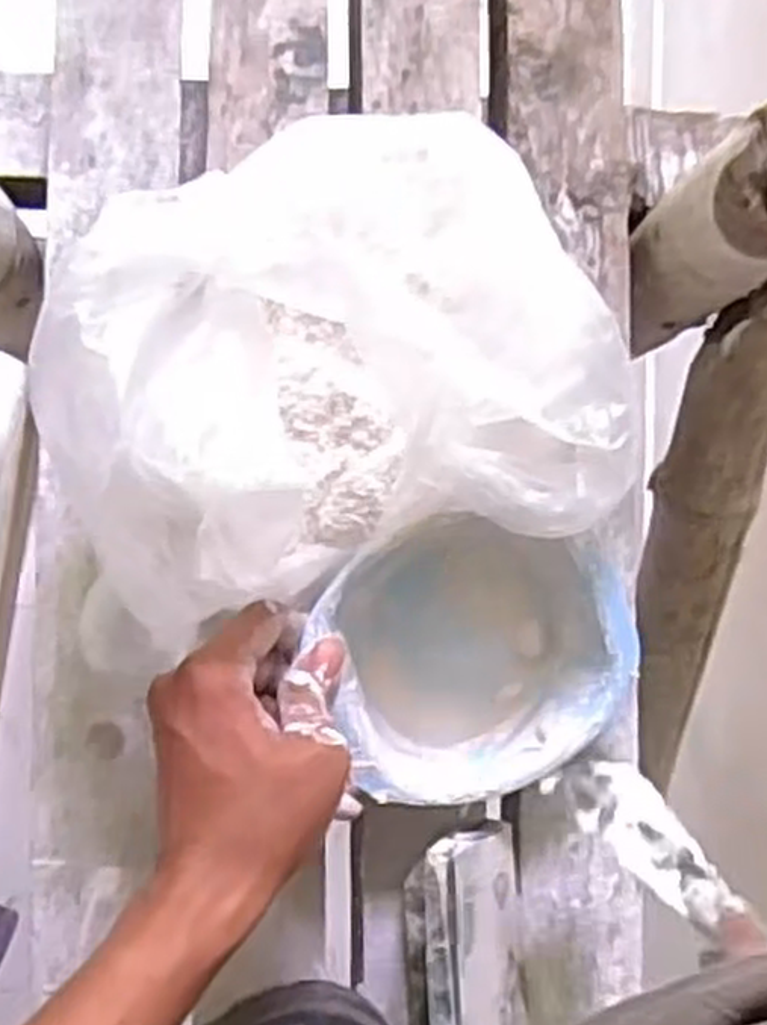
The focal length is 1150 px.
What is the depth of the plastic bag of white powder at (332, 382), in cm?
48.0
